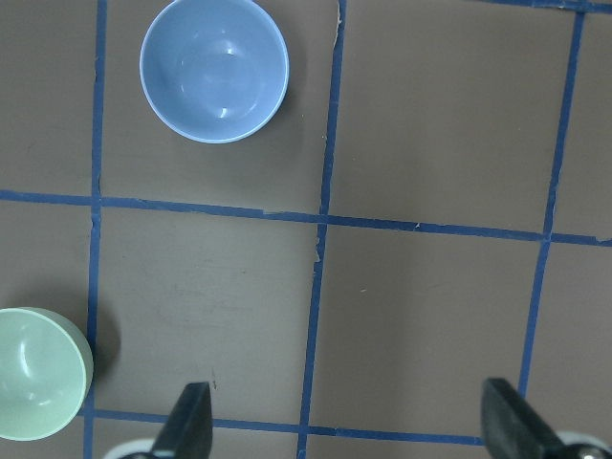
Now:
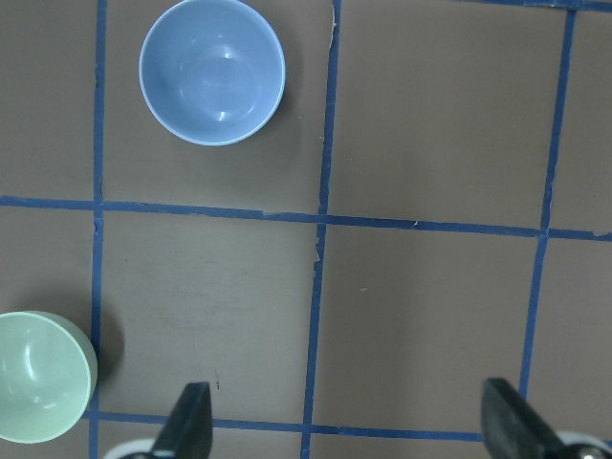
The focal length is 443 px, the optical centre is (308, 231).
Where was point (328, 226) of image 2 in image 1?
[329, 226]
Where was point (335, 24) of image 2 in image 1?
[340, 21]
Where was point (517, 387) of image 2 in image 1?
[517, 388]
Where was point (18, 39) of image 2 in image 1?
[17, 30]
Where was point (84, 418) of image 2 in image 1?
[79, 415]
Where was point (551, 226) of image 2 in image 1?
[554, 230]
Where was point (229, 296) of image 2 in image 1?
[227, 296]
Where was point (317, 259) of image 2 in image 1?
[317, 260]
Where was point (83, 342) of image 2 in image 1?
[79, 339]
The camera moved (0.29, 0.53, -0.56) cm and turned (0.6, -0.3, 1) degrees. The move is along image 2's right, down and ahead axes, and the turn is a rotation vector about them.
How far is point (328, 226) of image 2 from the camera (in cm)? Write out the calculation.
Same point in image 1: (329, 226)
Lens distortion: small
Without the rotation = (329, 226) rotated by (-0.6, 0.3, -1) degrees = (331, 230)
Parallax in y = 230 - 226 = 4 px, too small to triangulate
Depth ~ 47.8 cm
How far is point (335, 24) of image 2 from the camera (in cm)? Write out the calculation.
Same point in image 1: (340, 21)
Lens distortion: small
Without the rotation = (340, 21) rotated by (-0.6, 0.3, -1) degrees = (339, 26)
Parallax in x = 339 - 335 = 4 px, too small to triangulate
Depth ~ 45.7 cm
